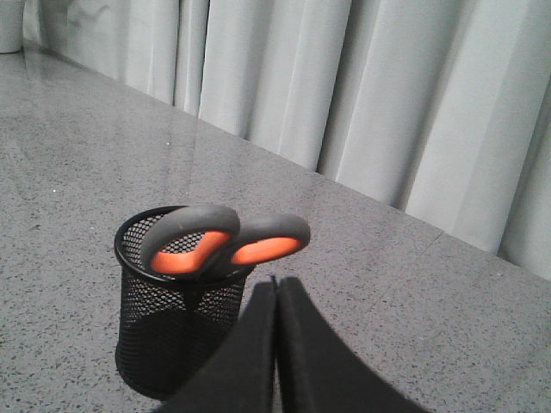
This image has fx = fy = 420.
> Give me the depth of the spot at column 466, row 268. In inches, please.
20 inches
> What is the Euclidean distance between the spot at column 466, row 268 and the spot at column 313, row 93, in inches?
13 inches
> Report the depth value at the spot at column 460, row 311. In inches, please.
17 inches
